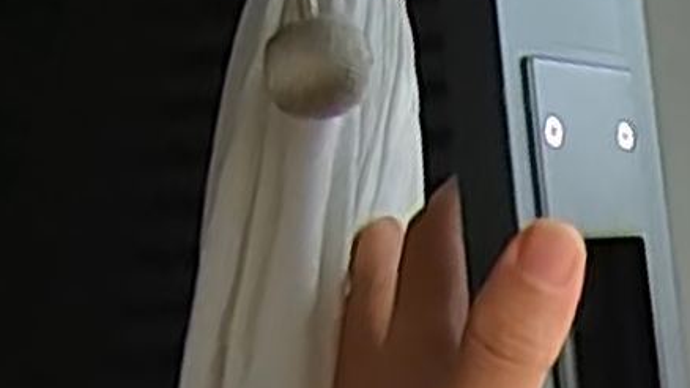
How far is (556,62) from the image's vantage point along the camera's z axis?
29.8 cm

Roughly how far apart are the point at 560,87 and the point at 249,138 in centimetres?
13.9

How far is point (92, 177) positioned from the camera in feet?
2.37

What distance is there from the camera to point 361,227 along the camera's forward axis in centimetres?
40.2

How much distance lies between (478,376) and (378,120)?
162mm

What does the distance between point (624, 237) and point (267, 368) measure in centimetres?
12.1

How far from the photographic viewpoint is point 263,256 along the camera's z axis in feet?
1.30

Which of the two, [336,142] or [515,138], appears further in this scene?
[336,142]

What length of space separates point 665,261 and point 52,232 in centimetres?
45.0

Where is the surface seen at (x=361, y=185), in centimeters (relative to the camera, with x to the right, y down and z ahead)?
(0.5, -0.3, 40.7)

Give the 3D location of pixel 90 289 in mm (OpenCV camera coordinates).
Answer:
(-150, 56, 751)

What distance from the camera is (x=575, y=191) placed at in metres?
0.29

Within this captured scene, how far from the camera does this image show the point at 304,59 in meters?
0.36

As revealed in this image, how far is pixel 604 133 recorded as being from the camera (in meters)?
0.31

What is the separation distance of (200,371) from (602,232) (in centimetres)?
15.0

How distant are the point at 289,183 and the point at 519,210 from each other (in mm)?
127

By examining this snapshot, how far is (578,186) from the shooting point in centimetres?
29.7

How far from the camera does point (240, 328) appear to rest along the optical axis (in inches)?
15.43

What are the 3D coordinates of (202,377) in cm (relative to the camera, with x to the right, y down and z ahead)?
(-4.5, 5.7, 39.8)
